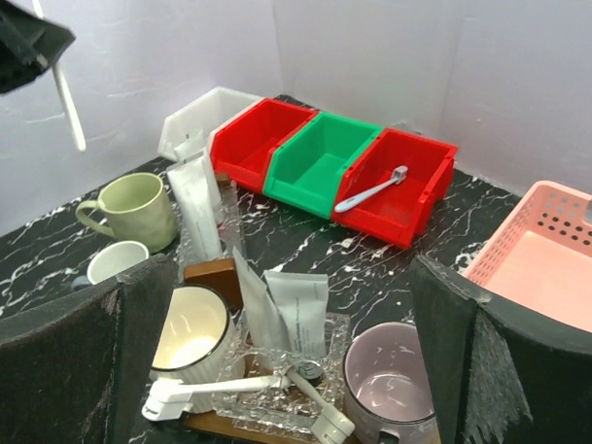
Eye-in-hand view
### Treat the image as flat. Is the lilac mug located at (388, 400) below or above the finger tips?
below

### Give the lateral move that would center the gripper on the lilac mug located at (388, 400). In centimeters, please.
8.2 cm right

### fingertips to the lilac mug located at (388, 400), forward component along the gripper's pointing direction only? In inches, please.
1.5 in

